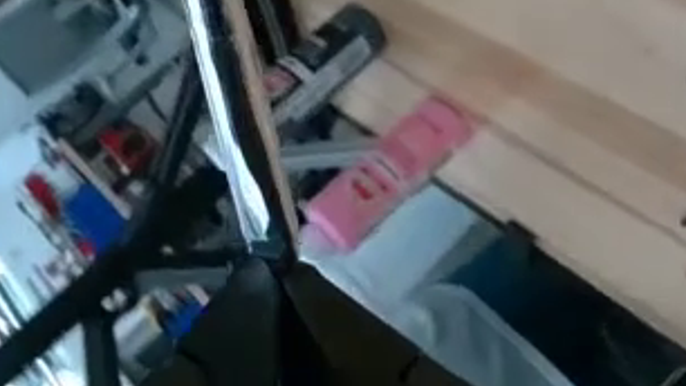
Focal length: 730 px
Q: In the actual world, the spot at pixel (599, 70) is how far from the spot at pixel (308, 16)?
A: 29.7 cm
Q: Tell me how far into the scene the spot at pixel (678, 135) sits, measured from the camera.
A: 42.5 cm
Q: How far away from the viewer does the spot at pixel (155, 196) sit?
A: 69.3 cm
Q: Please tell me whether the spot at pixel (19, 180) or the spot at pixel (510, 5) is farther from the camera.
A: the spot at pixel (19, 180)
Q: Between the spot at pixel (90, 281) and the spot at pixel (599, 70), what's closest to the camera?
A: the spot at pixel (599, 70)
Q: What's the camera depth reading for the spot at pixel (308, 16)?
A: 65.6 cm
